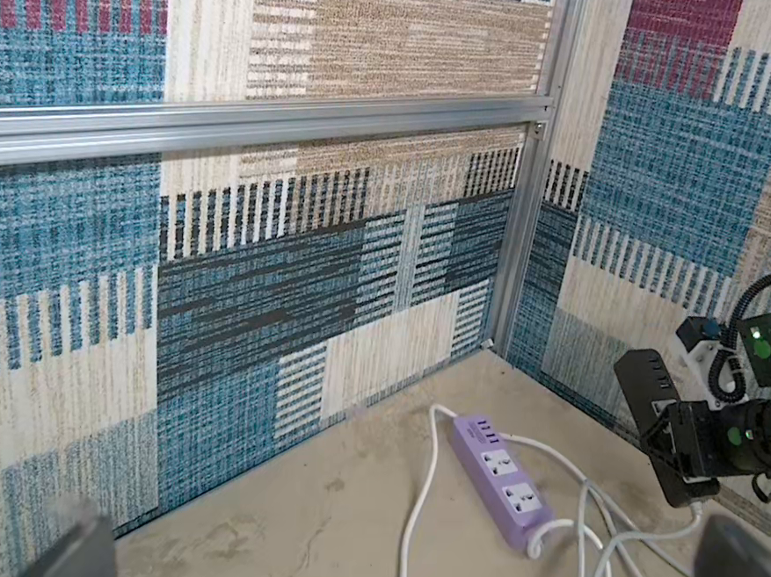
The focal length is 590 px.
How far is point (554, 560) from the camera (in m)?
0.607
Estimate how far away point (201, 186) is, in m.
0.519
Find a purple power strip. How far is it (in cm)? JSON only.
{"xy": [516, 504], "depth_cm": 62.5}
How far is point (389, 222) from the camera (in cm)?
72.2
